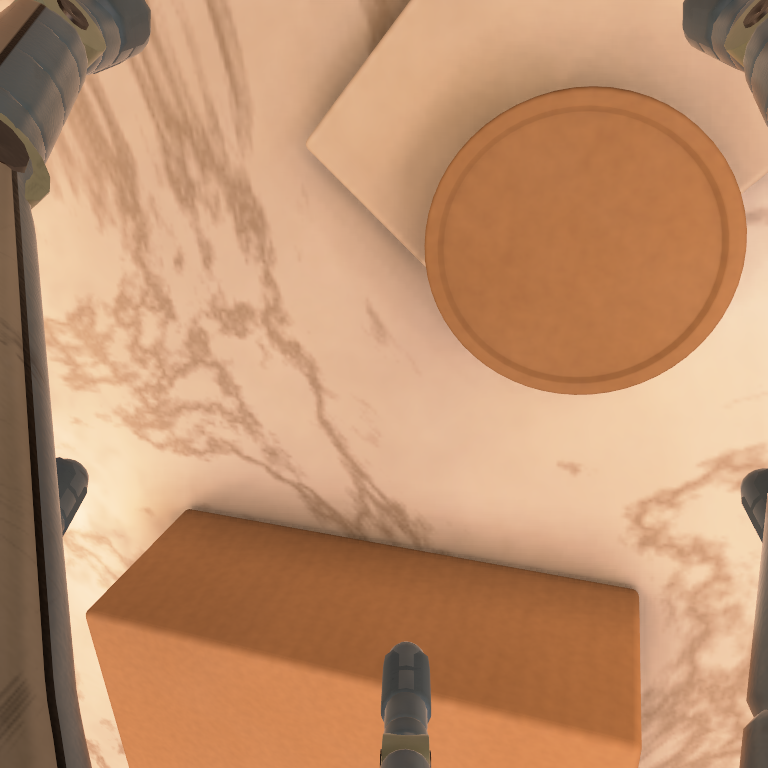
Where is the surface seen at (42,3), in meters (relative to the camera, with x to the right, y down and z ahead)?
(-0.049, -0.054, 0.098)

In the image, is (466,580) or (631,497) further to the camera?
(466,580)

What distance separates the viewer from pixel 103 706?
57.9 cm

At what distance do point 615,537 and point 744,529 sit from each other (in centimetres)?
6.0

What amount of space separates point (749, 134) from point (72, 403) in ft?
1.306

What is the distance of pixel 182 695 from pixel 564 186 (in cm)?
31.7

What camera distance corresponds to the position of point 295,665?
32.5 cm

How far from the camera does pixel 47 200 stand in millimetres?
379

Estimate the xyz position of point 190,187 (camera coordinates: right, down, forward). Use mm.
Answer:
(-99, -100, 348)

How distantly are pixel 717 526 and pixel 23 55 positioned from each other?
1.131 feet

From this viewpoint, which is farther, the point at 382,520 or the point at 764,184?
the point at 382,520

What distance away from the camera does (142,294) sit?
15.19 inches

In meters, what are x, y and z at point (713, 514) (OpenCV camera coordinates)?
(0.161, 0.064, 0.333)

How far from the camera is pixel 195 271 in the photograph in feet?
1.209

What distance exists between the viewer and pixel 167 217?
36.0 centimetres

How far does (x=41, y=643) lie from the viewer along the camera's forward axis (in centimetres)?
4.3

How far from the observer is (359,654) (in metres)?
0.328

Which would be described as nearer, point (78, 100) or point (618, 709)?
point (618, 709)

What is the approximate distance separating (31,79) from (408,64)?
8.37 inches

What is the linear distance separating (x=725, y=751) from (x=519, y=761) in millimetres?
168

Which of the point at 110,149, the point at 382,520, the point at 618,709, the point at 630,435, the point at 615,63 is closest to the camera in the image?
the point at 615,63

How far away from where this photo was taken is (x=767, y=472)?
0.587 ft

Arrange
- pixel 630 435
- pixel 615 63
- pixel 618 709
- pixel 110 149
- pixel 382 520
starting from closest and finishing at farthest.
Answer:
pixel 615 63 < pixel 618 709 < pixel 630 435 < pixel 110 149 < pixel 382 520
